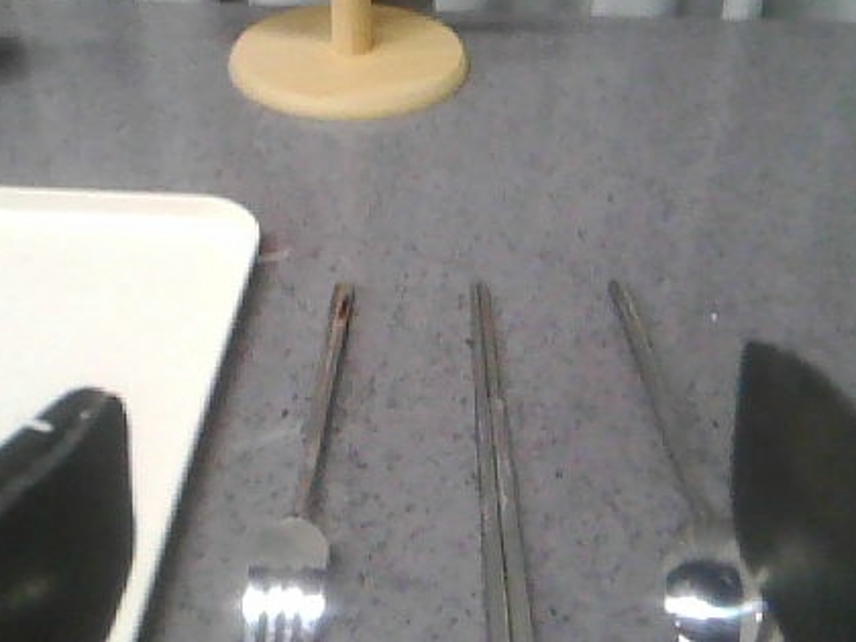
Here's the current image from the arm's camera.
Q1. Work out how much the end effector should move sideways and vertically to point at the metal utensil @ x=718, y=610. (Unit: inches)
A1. 3.5 in to the right; 6.5 in down

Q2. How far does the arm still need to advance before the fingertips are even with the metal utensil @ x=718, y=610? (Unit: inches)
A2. Approx. 6.0 in

